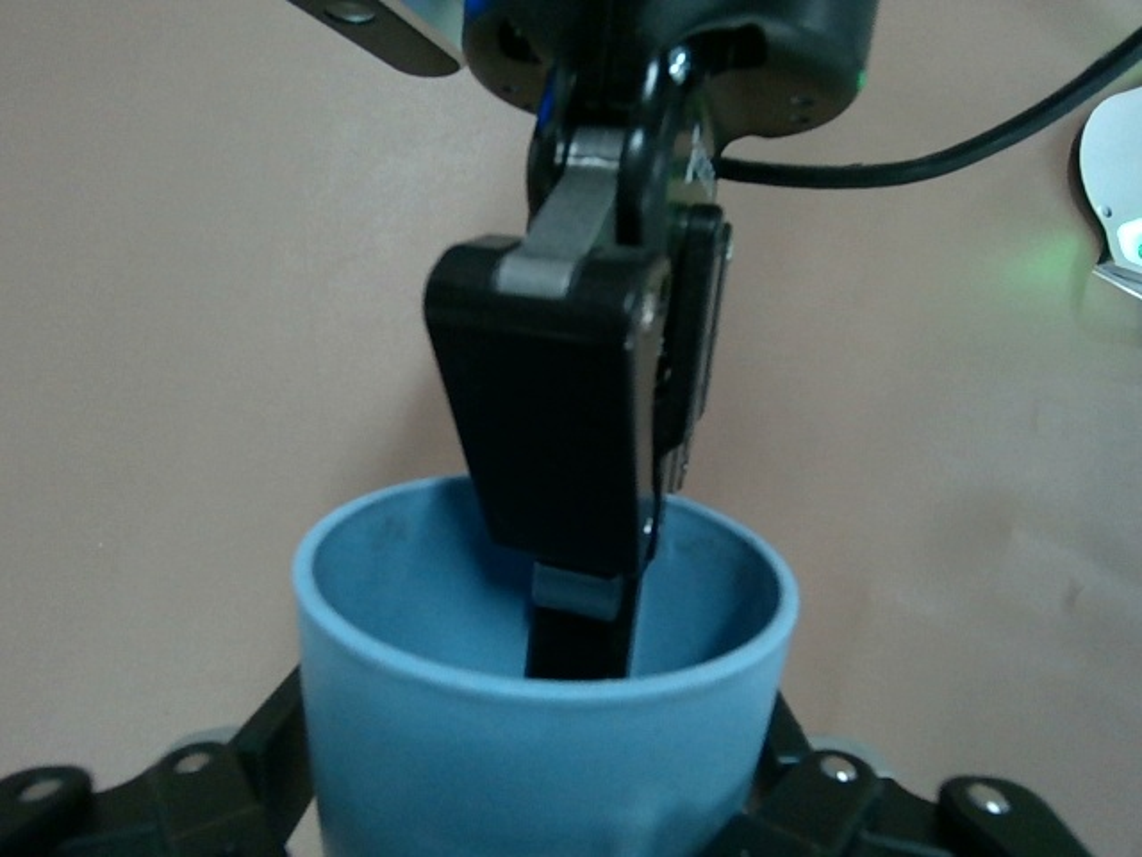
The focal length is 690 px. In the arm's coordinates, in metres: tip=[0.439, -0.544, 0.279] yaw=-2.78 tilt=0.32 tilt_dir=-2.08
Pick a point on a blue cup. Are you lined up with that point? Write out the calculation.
Blue cup: pixel (534, 750)
Where the gripper would land: (533, 697)
Offset right in the picture ≈ -0.015 m
Offset up in the picture ≈ 0.014 m, after correcting for the viewing angle (in raw pixels, the point is below the landing spot)
Picture right, in the arm's axes = (cos(yaw), sin(yaw)) = (cos(-2.78), sin(-2.78)) = (-0.935, -0.354)
Picture up, in the arm's axes = (-sin(yaw), cos(yaw)) = (0.354, -0.935)
Move = offset right * picture right + offset up * picture up = -0.015 * (-0.935, -0.354) + 0.014 * (0.354, -0.935) = (0.019, -0.008) m
Target = tip + move = (0.439, -0.544) + (0.019, -0.008) = (0.458, -0.552) m
Length of the move = sqrt(0.019^2 + (-0.008)^2) = 0.021 m
Lined up (within 0.02 m)? 0.021 >= 0.02, so no
